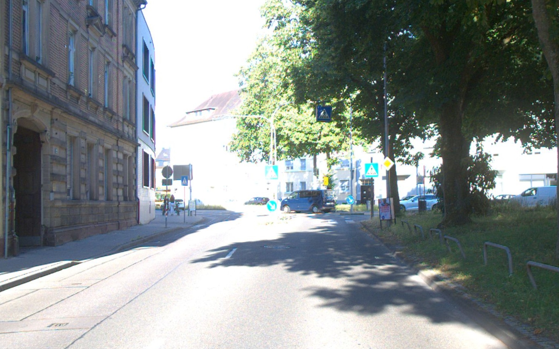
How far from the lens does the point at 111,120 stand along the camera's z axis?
95.3 feet

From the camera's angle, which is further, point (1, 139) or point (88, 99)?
point (88, 99)

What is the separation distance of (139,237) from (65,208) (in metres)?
3.35

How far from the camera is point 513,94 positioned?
69.3 ft

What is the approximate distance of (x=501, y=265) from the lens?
11757 millimetres

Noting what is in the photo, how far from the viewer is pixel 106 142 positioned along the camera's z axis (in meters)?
28.2

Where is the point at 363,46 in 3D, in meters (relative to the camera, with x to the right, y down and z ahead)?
(3.27, -4.72, 25.41)

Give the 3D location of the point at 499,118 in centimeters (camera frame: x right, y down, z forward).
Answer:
(727, -175, 2151)

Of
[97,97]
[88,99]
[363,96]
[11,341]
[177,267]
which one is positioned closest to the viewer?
[11,341]

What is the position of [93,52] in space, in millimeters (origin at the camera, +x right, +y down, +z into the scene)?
(-7474, -4686, 26607)

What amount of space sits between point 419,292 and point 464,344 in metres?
3.84

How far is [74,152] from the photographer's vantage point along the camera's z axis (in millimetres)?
23930

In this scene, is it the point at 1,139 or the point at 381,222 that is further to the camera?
the point at 381,222

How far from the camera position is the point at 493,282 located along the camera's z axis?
32.6 ft

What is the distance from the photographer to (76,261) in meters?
16.3

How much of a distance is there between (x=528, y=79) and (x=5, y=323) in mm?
17037

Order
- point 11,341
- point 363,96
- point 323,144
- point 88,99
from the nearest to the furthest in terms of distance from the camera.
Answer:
point 11,341 < point 88,99 < point 363,96 < point 323,144

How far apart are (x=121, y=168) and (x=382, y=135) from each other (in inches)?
512

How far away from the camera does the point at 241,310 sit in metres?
8.58

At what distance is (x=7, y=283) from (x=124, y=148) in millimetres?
19605

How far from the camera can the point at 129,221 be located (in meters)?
31.9

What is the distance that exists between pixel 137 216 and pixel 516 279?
27.0 meters

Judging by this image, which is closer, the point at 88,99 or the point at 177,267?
the point at 177,267
